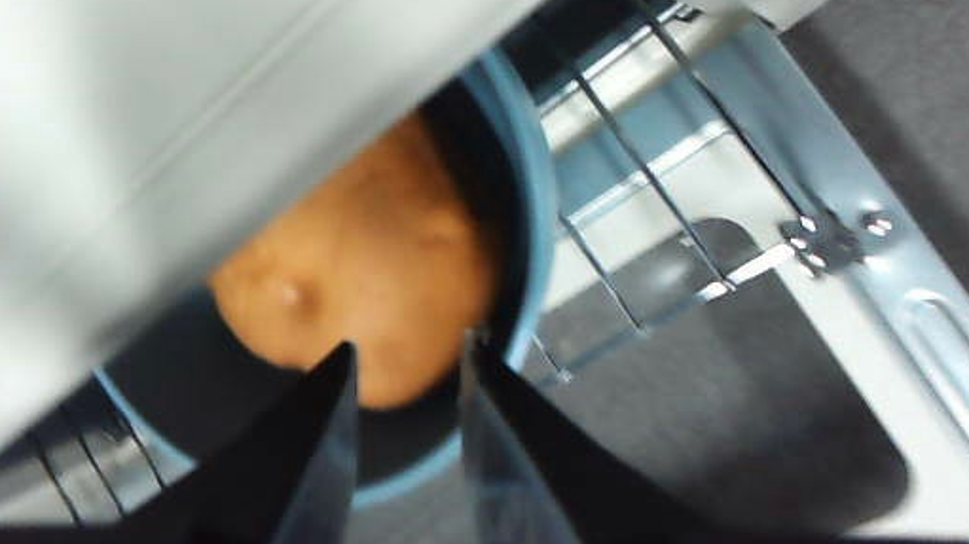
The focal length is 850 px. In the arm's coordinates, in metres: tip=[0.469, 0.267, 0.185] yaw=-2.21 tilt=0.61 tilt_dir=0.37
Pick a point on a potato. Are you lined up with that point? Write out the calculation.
Potato: pixel (366, 264)
Going straight down, the gripper lands at: (505, 324)
Gap right in the image ≈ -0.026 m
Gap up in the image ≈ 0.010 m
Image right, in the arm's axes = (cos(yaw), sin(yaw)) = (cos(-2.21), sin(-2.21)) = (-0.597, -0.803)
Image up, in the arm's axes = (-sin(yaw), cos(yaw)) = (0.803, -0.597)
Move = gap right · image right + gap up · image up = -0.026 · (-0.597, -0.803) + 0.010 · (0.803, -0.597) = (0.024, 0.015) m
Goal = tip + move = (0.469, 0.267) + (0.024, 0.015) = (0.493, 0.282) m
Distance to move = √(0.024² + 0.015²) = 0.028 m
Lined up (within 0.02 m)? 0.028 ≥ 0.02, so no
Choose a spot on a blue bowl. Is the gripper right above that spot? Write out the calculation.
Blue bowl: pixel (533, 199)
Going straight down, the gripper lands at: (505, 324)
Gap right in the image ≈ 0.005 m
Gap up in the image ≈ 0.024 m
Image right, in the arm's axes = (cos(yaw), sin(yaw)) = (cos(-2.21), sin(-2.21)) = (-0.597, -0.803)
Image up, in the arm's axes = (-sin(yaw), cos(yaw)) = (0.803, -0.597)
Move = gap right · image right + gap up · image up = 0.005 · (-0.597, -0.803) + 0.024 · (0.803, -0.597) = (0.016, -0.018) m
Goal = tip + move = (0.469, 0.267) + (0.016, -0.018) = (0.485, 0.249) m
Distance to move = √(0.016² + (-0.018)²) = 0.024 m
Lined up (within 0.02 m)? 0.024 ≥ 0.02, so no
